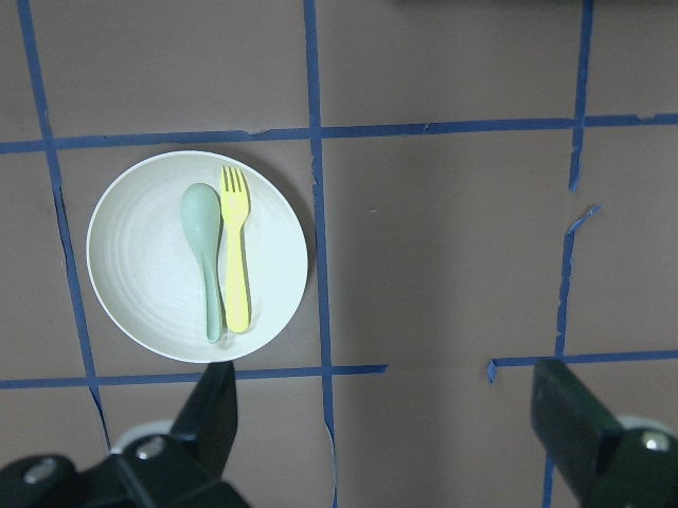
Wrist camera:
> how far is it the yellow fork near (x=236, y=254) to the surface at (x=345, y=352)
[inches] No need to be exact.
6 in.
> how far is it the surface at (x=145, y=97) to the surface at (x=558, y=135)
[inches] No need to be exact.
15 in.
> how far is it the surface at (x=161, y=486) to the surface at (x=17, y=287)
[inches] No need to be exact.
19 in.
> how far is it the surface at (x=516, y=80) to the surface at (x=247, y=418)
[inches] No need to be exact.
17 in.
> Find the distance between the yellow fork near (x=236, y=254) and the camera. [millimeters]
459 mm.
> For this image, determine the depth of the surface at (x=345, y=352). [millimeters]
501 mm.
